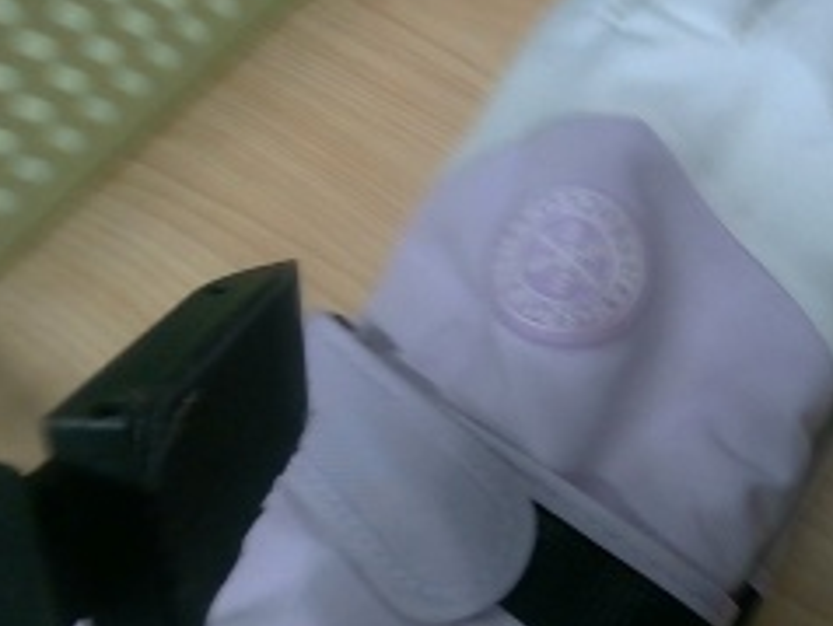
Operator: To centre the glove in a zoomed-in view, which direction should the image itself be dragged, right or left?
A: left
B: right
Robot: A
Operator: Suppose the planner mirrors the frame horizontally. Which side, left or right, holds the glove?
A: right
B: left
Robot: B
